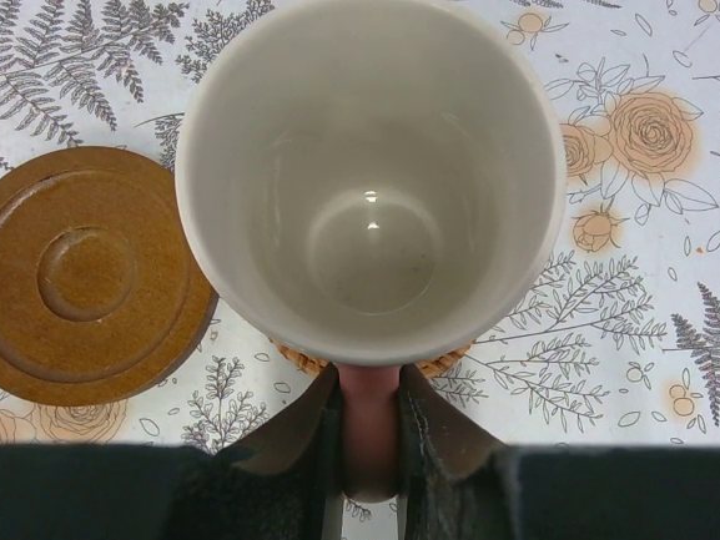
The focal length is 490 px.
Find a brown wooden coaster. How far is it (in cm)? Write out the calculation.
Pixel: (92, 299)
Endpoints: (92, 147), (92, 403)
Apparent span = 403 - 147 = 256 px
Physical span: about 10.7 cm
Distance = focal length * physical span / apparent span = 490 * 10.7 / 256 = 20.5 cm
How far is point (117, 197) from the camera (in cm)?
20.4
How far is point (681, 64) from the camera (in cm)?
23.1
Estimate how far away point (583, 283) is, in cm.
21.3
